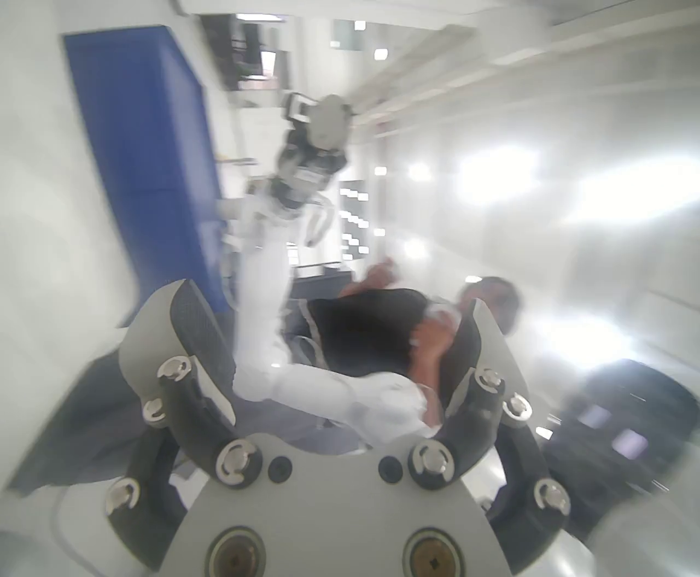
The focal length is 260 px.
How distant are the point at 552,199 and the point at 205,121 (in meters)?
5.656

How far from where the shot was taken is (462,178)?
6028 millimetres

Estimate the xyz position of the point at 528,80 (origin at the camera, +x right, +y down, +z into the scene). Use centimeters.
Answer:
(342.6, -377.6, 441.5)

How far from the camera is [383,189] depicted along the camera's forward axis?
28.213 ft

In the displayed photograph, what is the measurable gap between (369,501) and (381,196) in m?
9.212

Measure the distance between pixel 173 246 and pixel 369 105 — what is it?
9333 mm

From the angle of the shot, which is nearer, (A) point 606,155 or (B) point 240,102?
(A) point 606,155

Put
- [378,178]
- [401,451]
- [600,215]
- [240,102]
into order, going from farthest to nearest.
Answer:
[378,178]
[240,102]
[600,215]
[401,451]

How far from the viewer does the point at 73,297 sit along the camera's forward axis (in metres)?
0.365

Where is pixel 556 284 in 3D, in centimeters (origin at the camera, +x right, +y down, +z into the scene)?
(399.3, -6.7, 466.9)

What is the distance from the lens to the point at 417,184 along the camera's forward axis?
7.266 m

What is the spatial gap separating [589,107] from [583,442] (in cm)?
575.6

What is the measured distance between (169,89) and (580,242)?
226.79 inches

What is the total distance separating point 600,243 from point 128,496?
5801 mm

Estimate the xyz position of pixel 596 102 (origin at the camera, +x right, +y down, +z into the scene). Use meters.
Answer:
(3.952, -2.850, 3.600)

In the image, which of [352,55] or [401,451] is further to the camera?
[352,55]

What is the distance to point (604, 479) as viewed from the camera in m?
0.307

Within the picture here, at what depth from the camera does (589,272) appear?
163.50 inches

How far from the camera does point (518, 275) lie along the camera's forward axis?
527.6 cm

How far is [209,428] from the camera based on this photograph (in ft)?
0.225

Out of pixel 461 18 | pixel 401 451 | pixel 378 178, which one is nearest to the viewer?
pixel 401 451

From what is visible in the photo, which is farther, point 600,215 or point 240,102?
point 240,102

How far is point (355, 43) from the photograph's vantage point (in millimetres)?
6283
